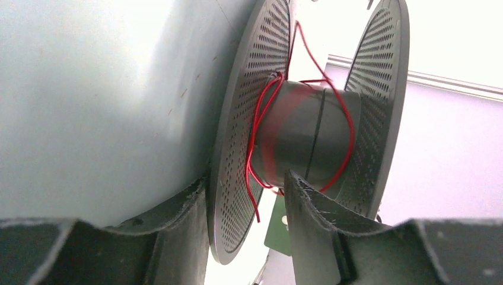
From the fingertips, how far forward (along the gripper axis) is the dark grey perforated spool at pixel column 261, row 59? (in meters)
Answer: Something like 0.053 meters.
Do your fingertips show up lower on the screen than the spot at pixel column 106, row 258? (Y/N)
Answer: N.
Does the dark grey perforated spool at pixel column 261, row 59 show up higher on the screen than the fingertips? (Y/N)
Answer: Y.
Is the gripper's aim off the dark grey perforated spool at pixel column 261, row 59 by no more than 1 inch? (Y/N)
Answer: N
